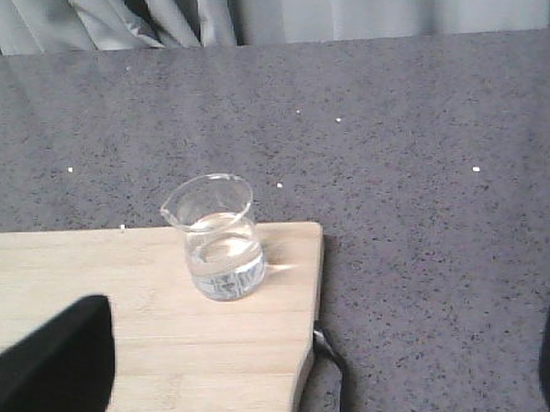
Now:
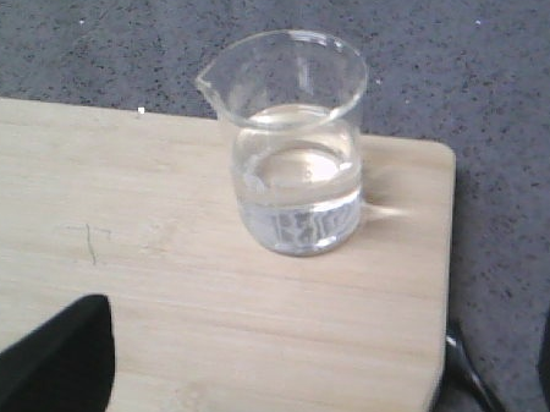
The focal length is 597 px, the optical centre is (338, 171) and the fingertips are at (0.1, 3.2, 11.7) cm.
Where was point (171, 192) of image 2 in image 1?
[150, 275]
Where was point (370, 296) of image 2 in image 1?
[271, 315]
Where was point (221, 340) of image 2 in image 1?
[189, 351]
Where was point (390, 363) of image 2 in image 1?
[283, 347]
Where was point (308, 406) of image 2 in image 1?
[239, 374]
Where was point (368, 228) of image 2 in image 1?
[270, 278]
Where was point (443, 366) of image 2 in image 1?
[311, 344]
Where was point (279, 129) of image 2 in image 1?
[209, 230]
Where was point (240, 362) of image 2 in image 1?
[200, 360]
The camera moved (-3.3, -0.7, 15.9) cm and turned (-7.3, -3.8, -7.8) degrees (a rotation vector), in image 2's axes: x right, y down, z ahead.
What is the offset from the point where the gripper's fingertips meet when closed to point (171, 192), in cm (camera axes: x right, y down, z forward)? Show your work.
Same point in image 1: (150, 275)
Lens distortion: small, but there's too little parallax to triangulate reliably
Depth ≈ 22.9 cm
Right of the camera = (x − centre x) × depth ÷ focal length = (171 − 338) × 22.9 ÷ 597 = -6.4 cm
Down from the camera = (y − centre y) × depth ÷ focal length = (192 − 171) × 22.9 ÷ 597 = 0.8 cm
From the fingertips = (right, down, depth) − fingertips = (-6.4, 0.8, 22.9) − (0.1, 3.2, 11.7) = (-6.5, -2.4, 11.2) cm
Between the fingers? no
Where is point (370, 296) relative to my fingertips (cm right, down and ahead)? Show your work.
Same point in image 1: (271, 315)
Lens distortion: small
Without the rotation = (271, 315) rotated by (7.3, 3.8, 7.8) degrees = (298, 229)
Disparity in x = 298 − 370 = -72 px
Pixels from centre = 298 − 338 = -40 px
Depth = (focal length × move right − pixels from centre × move ahead) ÷ disparity = (597 × (-3.3) − (-40) × 15.9) ÷ (-72) = (-1970.1 − (-636)) ÷ (-72) = -1334.1 ÷ (-72) = 18.5 cm
Right of the camera = (x − centre x) × depth ÷ focal length = (370 − 338) × 18.5 ÷ 597 = 1.0 cm
Down from the camera = (y − centre y) × depth ÷ focal length = (296 − 171) × 18.5 ÷ 597 = 3.9 cm
From the fingertips = (right, down, depth) − fingertips = (1.0, 3.9, 18.5) − (0.1, 3.2, 11.7) = (0.9, 0.7, 6.8) cm
Between the fingers? no
